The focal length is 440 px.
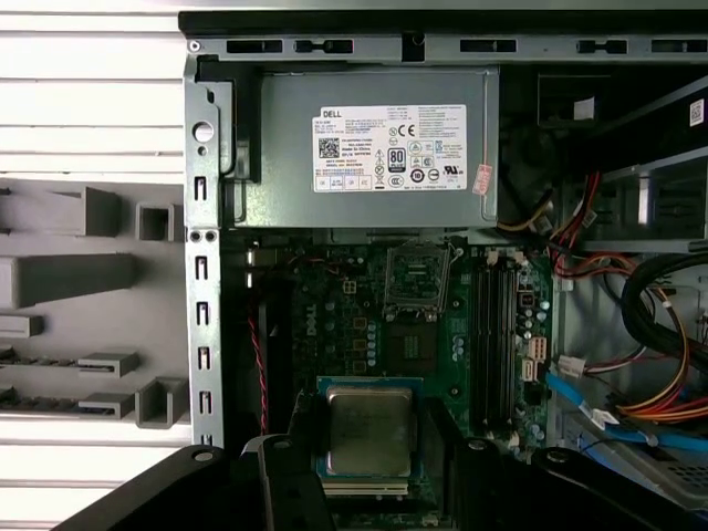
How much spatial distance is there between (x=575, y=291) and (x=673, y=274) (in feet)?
0.254

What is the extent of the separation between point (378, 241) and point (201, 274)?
0.611 ft

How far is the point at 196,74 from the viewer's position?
20.7 centimetres

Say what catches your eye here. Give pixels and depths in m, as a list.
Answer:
- power supply (366, 145): 0.221 m
- cpu (368, 428): 0.156 m

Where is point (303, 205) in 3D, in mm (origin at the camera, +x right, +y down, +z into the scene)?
(-24, -35, 223)

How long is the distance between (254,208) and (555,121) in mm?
159

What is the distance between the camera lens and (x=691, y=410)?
311mm

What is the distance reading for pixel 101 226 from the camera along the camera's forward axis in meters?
0.356

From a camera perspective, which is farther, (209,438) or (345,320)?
(345,320)

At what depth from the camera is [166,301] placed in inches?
14.99

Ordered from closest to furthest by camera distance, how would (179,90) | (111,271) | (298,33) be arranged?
(298,33)
(111,271)
(179,90)

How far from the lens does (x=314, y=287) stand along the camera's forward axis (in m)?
0.367

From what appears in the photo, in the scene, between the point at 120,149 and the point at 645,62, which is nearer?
the point at 645,62

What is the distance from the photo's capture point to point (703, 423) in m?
0.343

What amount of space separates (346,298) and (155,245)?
0.565 feet

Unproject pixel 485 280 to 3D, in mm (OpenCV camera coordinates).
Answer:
(110, 5, 361)

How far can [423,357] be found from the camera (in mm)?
369

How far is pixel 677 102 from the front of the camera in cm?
24.6
